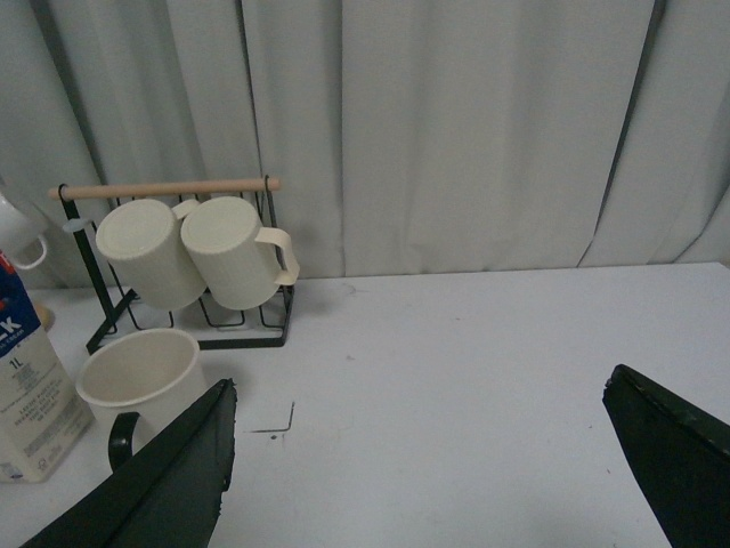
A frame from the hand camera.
Is the milk less than 800 mm away from the gripper tips or not?
A: Yes
B: No
=> A
what's the side-to-side gap from the fingers to the cup seen at (229, 246)
A: left: 135 mm
B: right: 135 mm
=> A
What's the along-axis gap between the gripper tips and the cup seen at (229, 246)?
A: 503 mm
B: 304 mm
=> B
